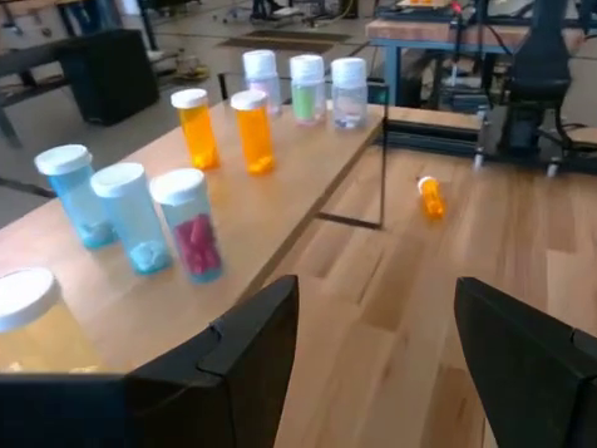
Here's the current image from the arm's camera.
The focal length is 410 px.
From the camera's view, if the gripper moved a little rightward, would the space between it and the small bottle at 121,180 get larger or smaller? larger
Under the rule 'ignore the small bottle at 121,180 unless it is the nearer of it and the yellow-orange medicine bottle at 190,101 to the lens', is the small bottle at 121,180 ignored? no
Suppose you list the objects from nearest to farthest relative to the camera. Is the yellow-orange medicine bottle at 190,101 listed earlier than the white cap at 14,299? no
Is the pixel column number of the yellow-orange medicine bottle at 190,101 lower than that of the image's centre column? yes
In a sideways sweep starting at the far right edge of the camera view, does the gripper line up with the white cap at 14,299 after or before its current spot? after
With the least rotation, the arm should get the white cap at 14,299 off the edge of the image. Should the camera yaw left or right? right
